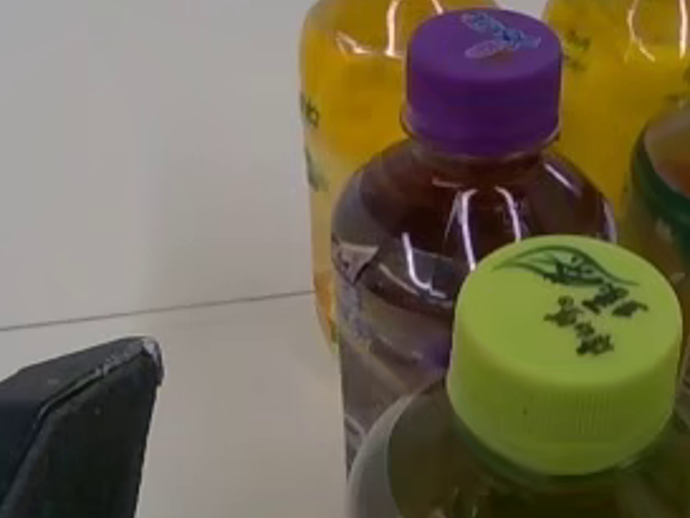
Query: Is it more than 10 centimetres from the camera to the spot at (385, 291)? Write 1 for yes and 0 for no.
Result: 1
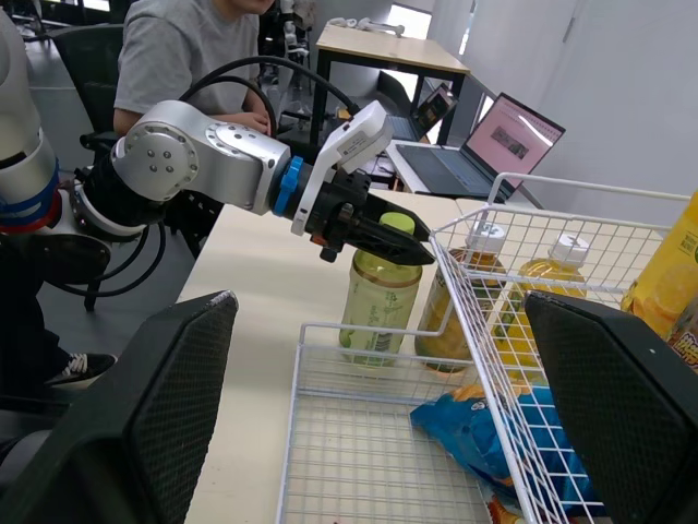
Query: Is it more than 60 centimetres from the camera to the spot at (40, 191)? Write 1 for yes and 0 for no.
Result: 0
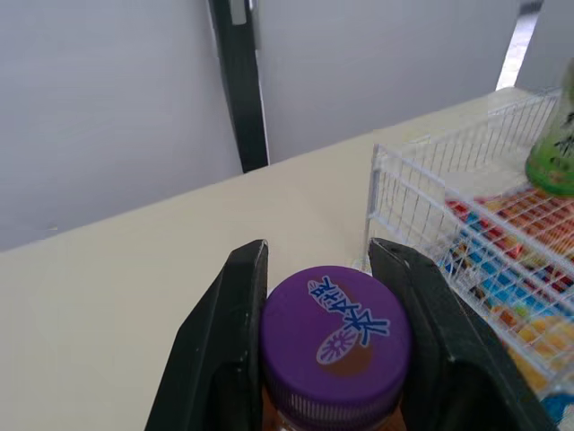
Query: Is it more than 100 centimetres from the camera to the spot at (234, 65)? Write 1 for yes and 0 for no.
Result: 0
